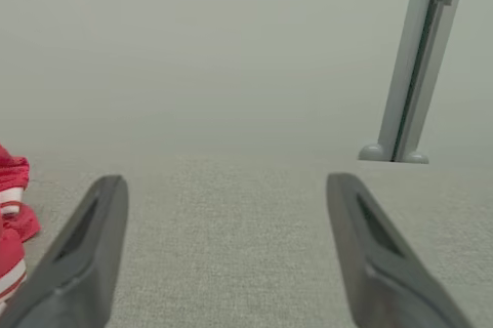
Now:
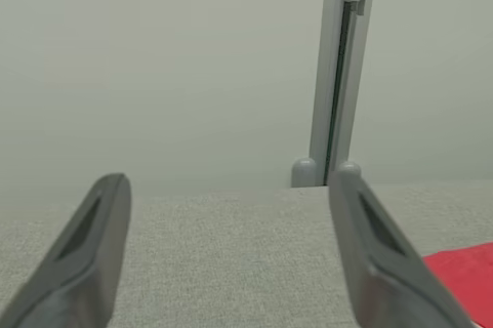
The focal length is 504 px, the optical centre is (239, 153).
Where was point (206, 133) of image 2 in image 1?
[280, 109]
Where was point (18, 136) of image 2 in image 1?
[105, 93]
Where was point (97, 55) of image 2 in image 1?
[188, 23]
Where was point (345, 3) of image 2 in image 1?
out of view
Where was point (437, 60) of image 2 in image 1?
out of view
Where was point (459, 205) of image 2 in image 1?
out of view
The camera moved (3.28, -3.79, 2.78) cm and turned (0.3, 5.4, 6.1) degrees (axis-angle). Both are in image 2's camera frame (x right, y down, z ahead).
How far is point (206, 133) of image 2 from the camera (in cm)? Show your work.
Same point in image 1: (280, 109)
Lens distortion: small
Corrected for the turn = (280, 109) rotated by (-0.3, -5.4, -6.1) degrees = (228, 110)
Disparity in y = 110 - 133 = -23 px
Pixels from centre = 110 - 153 = -43 px
Depth = (focal length * move down - pixels from centre * move ahead) / disparity = (504 * (-3.79) - (-43) * 2.78) / (-23) = (-1910.16 - (-119.54)) / (-23) = -1790.62 / (-23) = 77.9 cm
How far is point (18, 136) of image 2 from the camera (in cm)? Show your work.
Same point in image 1: (105, 93)
Lens distortion: small
Corrected for the turn = (105, 93) rotated by (-0.3, -5.4, -6.1) degrees = (47, 111)
Disparity in x = 47 - 18 = 29 px
Pixels from centre = 47 - 239 = -192 px
Depth = (focal length * move right - pixels from centre * move ahead) / disparity = (504 * 3.28 - (-192) * 2.78) / 29 = (1653.12 - (-533.76)) / 29 = 2186.88 / 29 = 75.4 cm
